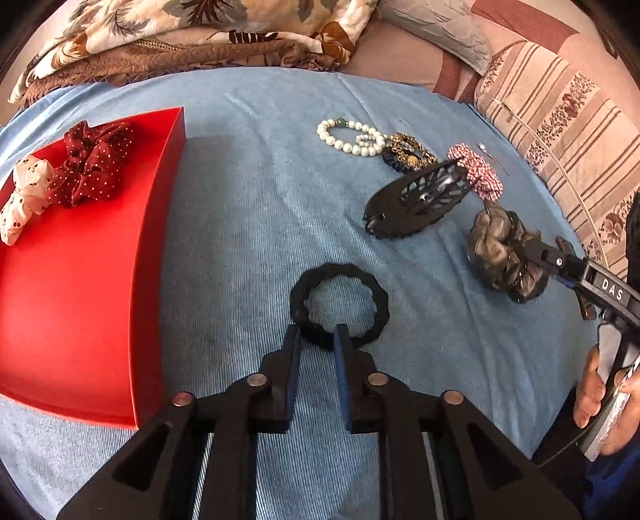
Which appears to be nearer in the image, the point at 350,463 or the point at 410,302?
the point at 350,463

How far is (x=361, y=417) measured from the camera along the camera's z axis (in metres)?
0.064

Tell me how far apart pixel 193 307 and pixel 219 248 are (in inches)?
1.61

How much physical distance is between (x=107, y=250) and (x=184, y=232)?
0.200 feet

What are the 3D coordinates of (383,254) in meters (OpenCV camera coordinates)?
(0.046, -0.010, 0.170)

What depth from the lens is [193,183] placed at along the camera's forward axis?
166mm

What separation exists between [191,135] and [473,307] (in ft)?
0.974

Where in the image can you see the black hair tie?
(339, 306)

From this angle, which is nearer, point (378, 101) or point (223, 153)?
point (223, 153)

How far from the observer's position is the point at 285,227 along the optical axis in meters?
0.164

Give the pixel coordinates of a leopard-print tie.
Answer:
(409, 154)

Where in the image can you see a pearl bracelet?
(348,138)

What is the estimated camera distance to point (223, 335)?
12.2 centimetres

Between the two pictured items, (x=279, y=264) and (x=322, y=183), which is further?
(x=322, y=183)

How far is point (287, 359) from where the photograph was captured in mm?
90

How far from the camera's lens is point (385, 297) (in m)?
0.153

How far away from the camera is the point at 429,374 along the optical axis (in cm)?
13.5

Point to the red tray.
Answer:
(80, 303)

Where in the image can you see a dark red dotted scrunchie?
(93, 164)

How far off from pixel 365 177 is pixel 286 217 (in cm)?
9.1

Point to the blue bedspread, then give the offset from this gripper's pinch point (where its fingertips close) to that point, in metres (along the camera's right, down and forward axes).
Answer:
[248,192], offset (-0.052, -0.092, 0.043)

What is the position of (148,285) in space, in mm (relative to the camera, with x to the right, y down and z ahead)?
(-87, 9, 104)

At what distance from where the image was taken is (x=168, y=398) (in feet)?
0.320
